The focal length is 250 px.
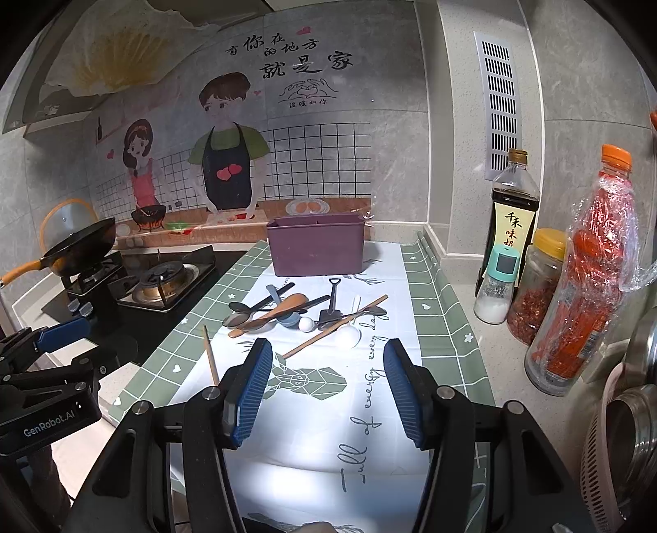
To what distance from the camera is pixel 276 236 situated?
0.470 meters

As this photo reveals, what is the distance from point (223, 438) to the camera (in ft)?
0.202

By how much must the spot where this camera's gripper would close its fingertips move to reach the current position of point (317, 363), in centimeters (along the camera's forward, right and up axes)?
(17.7, -1.4, -7.1)

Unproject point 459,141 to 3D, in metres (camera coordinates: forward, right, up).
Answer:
(0.338, 0.223, 0.232)

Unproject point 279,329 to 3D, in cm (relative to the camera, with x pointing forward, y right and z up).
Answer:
(37.0, -7.3, -7.6)

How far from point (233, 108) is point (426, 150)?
1.695 ft

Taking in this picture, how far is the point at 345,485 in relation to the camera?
0.548 ft

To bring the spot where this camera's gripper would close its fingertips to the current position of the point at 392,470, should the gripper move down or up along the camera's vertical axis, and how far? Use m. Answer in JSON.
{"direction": "down", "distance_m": 0.138}

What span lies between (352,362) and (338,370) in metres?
0.021

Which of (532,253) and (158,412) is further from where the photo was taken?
(532,253)

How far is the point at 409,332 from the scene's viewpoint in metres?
0.345

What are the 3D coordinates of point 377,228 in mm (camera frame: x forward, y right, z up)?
(633, 128, 129)

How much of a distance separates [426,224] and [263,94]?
0.545 m

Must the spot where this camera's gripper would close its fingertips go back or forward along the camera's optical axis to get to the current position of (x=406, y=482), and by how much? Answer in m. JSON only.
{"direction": "forward", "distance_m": 0.033}

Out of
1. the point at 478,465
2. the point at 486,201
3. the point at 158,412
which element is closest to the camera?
the point at 158,412

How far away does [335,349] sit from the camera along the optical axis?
32.7 cm

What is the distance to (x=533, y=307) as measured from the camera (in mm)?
274

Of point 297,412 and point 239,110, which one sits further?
point 239,110

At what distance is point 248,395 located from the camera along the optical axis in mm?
80

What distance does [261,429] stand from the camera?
0.224 meters

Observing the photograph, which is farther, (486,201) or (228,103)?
(228,103)

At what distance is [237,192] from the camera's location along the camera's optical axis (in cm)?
65.7

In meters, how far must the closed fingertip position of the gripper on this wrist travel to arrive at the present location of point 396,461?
0.157

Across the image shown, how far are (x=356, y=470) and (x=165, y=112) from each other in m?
0.962

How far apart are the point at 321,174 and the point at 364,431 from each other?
22.32 inches

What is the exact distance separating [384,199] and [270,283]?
34.7cm

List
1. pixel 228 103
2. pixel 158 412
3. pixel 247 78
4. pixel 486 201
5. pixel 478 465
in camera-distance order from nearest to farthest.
pixel 158 412, pixel 478 465, pixel 486 201, pixel 247 78, pixel 228 103
